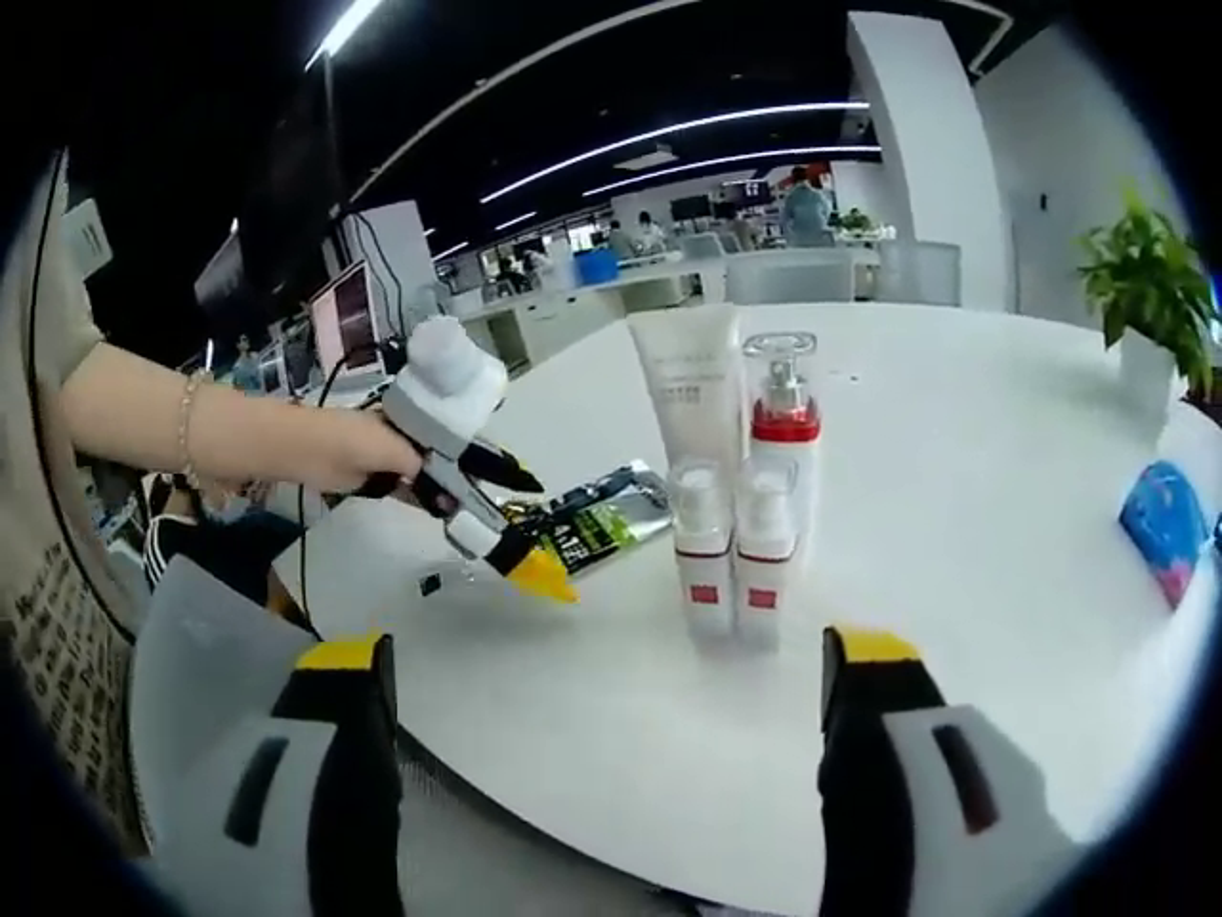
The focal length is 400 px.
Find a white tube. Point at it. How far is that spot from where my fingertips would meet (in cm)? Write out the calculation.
Where the fingertips would meet: pixel (641, 621), depth ~ 12.8 cm
White tube: pixel (690, 354), depth ~ 20.2 cm
Ahead = object depth - fingertip depth = 20.2 - 12.8 = 7.4 cm
Right of the fingertips ~ 3.2 cm
Down from the fingertips ~ -10.9 cm
Straight-line distance = sqrt(ahead**2 + right**2 + down**2) = sqrt(7.4**2 + 3.2**2 + (-10.9)**2) = 13.6 cm
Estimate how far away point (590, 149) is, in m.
3.758
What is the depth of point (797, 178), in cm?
382.3
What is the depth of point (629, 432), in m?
0.517
